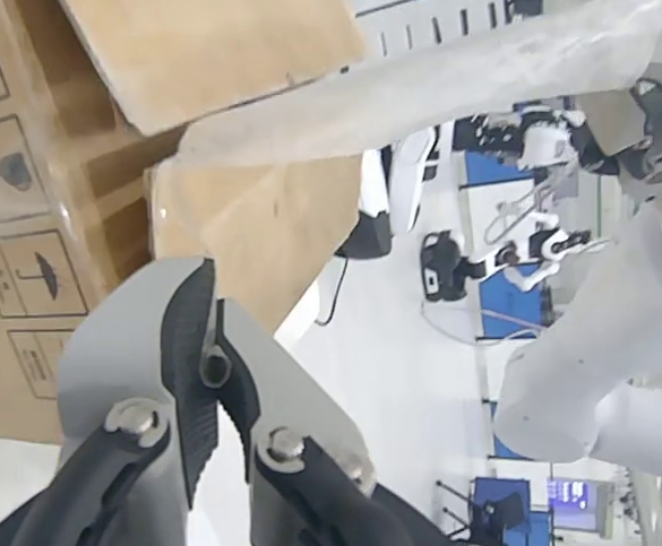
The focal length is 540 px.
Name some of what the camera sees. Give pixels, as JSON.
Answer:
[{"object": "clear tape strip", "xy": [420, 79]}]

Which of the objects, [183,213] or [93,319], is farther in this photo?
[183,213]

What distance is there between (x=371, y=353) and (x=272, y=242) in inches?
128.28

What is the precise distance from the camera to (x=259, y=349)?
4.34 inches

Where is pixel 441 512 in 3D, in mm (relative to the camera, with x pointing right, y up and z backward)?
(929, -2034, -4721)

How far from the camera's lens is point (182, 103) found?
0.577 ft

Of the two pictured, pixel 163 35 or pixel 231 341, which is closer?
pixel 231 341

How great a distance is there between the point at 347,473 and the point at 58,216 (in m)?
0.130

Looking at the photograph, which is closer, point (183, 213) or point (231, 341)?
point (231, 341)

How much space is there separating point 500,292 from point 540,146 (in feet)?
11.901

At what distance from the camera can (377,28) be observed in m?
2.986

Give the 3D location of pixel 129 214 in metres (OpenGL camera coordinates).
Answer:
(-0.074, 0.022, -0.193)

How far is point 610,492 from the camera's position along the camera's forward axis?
19.781 feet

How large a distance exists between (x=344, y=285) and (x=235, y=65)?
2.995 meters

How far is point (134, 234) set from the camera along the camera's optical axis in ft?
0.637

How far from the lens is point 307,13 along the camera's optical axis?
1.084ft

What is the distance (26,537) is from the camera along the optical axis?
6.5 centimetres

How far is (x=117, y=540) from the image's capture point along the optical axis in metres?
0.077
